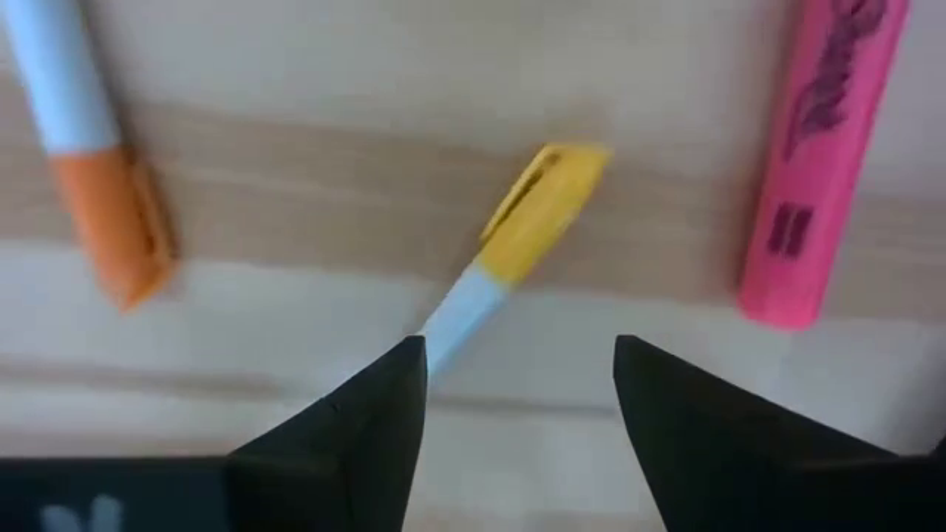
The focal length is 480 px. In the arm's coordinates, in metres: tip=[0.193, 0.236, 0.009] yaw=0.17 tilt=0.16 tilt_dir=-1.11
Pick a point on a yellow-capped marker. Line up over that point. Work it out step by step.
Yellow-capped marker: pixel (521, 238)
Where the gripper would land: (510, 300)
Error right in the image ≈ 0.001 m
Error up in the image ≈ 0.020 m
Image right, in the arm's axes = (cos(yaw), sin(yaw)) = (cos(0.17), sin(0.17)) = (0.986, 0.169)
Image up, in the arm's axes = (-sin(yaw), cos(yaw)) = (-0.169, 0.986)
Move = error right × image right + error up × image up = 0.001 × (0.986, 0.169) + 0.020 × (-0.169, 0.986) = (-0.002, 0.020) m
New position = tip + move = (0.193, 0.236) + (-0.002, 0.020) = (0.191, 0.256) m
Length of the move = √((-0.002)² + 0.020²) = 0.02010 m
Already lined up (within 0.02 m)? 0.02010 ≥ 0.02, so no
